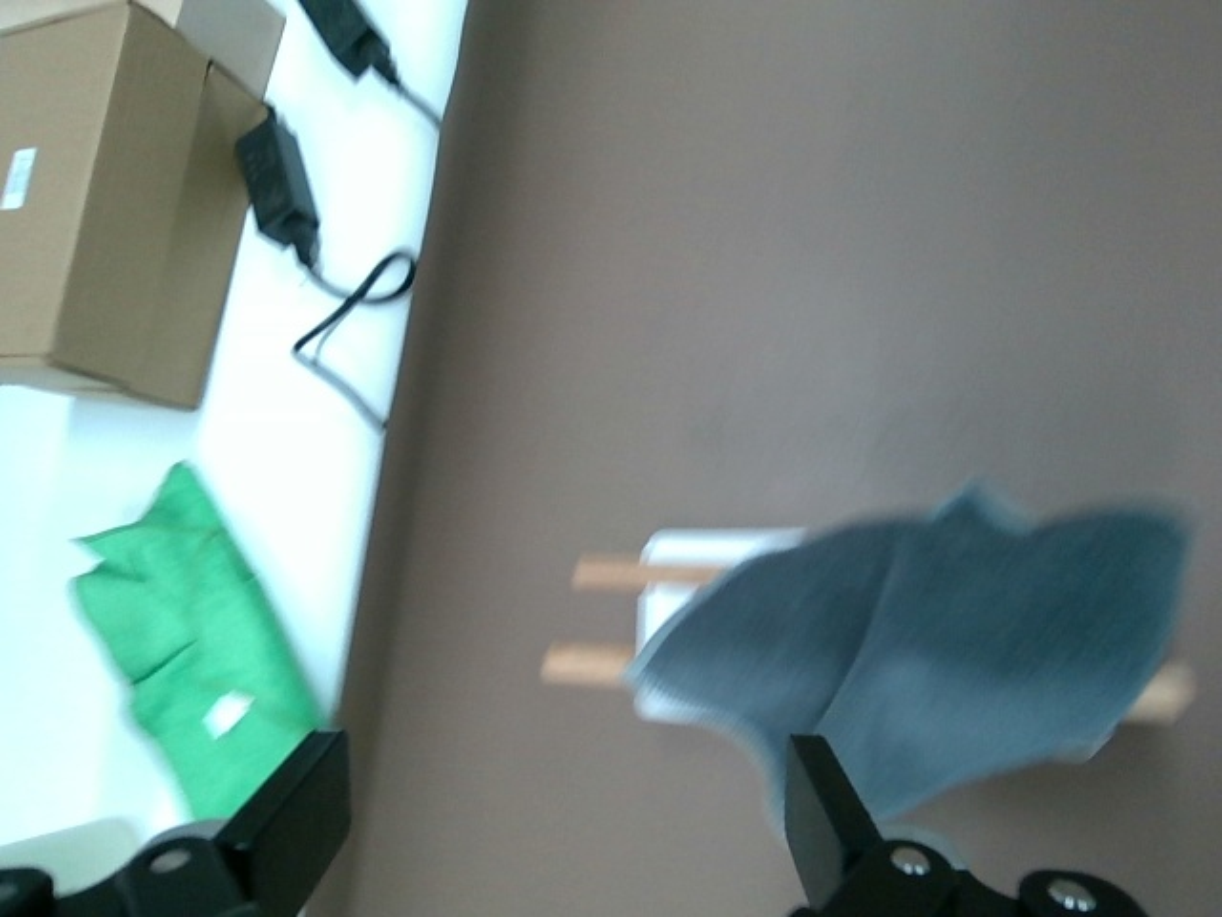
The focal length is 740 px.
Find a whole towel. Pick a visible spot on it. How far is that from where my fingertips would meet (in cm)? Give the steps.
Where the fingertips would meet: pixel (570, 746), depth ≈ 16.4 cm
Whole towel: pixel (961, 644), depth ≈ 25.9 cm
Forward = object depth - fingertip depth = 25.9 - 16.4 = 9.5 cm
Right of the fingertips ≈ 13.2 cm
Down from the fingertips ≈ 0.0 cm
Total distance = √(forward² + right² + down²) = √(9.5² + 13.2² + 0.0²) = 16.3 cm
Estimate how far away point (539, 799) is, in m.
0.45
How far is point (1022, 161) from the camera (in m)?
0.41
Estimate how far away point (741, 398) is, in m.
0.45
